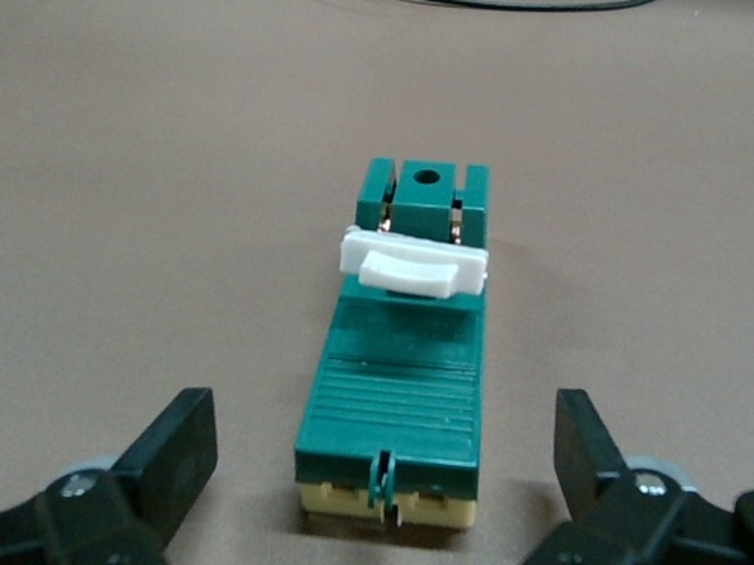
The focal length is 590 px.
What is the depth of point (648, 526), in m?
0.095
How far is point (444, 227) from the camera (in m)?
0.182
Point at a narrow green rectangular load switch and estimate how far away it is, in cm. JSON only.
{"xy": [388, 443], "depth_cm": 13.6}
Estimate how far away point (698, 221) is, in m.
0.260
